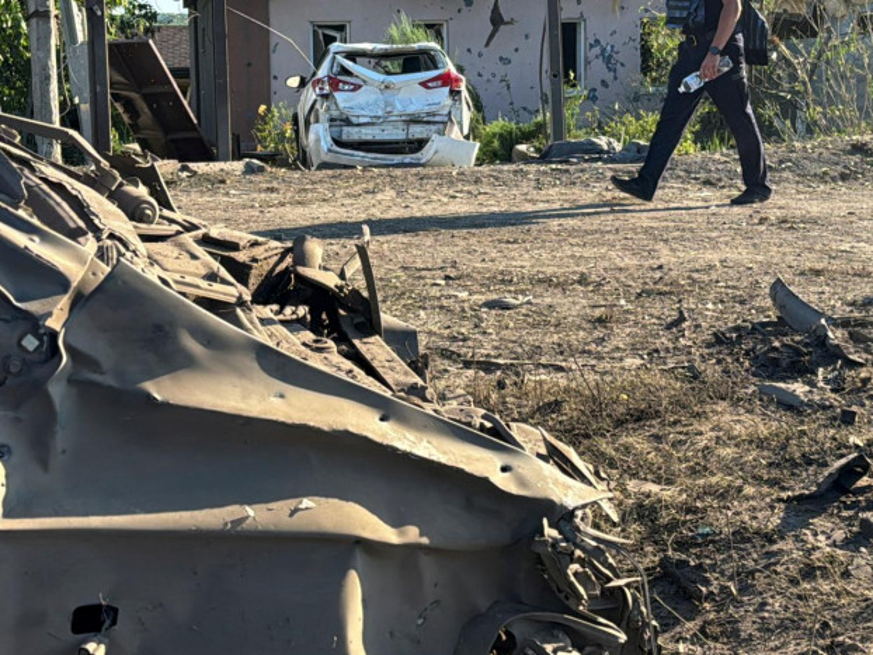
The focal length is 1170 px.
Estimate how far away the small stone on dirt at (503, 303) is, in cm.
590.2
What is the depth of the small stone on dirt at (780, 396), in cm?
423.6
